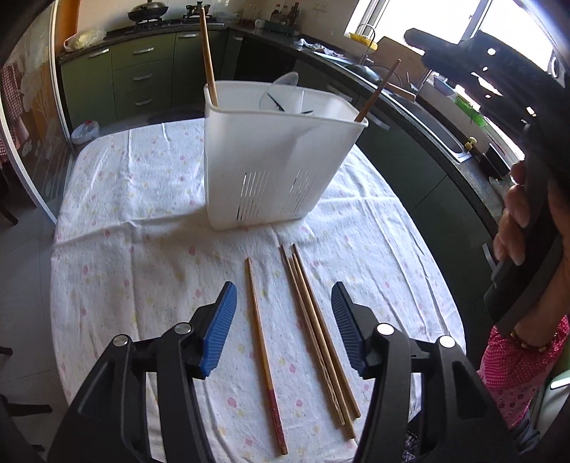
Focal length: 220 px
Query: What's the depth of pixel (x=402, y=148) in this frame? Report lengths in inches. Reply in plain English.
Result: Roughly 23.2 inches.
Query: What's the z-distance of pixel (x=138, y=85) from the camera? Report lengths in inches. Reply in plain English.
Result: That's 42.0 inches.
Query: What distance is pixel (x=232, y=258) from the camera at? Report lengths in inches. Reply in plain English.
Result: It's about 9.5 inches away.
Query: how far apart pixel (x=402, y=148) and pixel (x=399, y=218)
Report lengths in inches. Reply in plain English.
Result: Just about 14.6 inches.
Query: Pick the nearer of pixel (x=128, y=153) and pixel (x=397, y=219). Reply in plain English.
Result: The nearer one is pixel (x=128, y=153).
